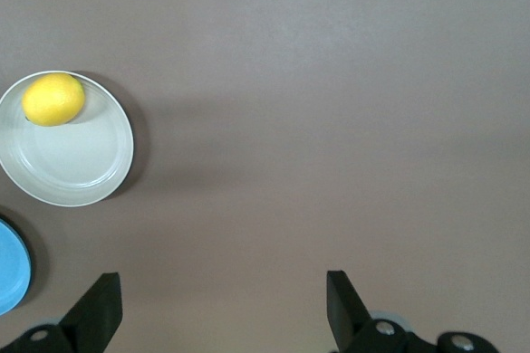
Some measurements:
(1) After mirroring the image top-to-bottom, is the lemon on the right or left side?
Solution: left
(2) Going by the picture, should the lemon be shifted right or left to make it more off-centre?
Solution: left
